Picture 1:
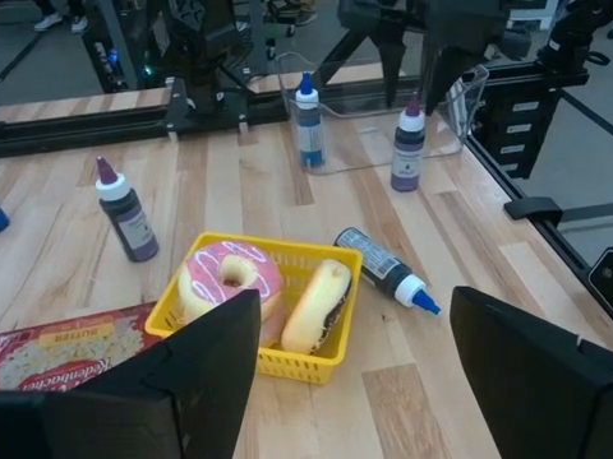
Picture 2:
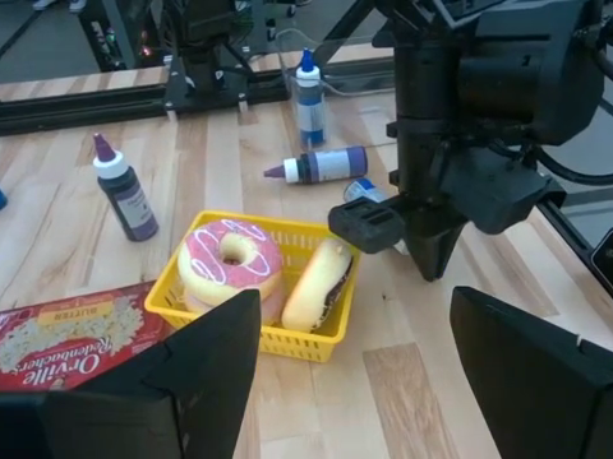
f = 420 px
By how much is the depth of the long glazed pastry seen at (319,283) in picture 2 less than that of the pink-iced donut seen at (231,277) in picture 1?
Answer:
48mm.
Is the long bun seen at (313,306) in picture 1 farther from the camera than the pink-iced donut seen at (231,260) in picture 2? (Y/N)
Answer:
N.
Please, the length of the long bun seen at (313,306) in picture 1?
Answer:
75mm.
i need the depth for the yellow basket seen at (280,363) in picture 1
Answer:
308mm.
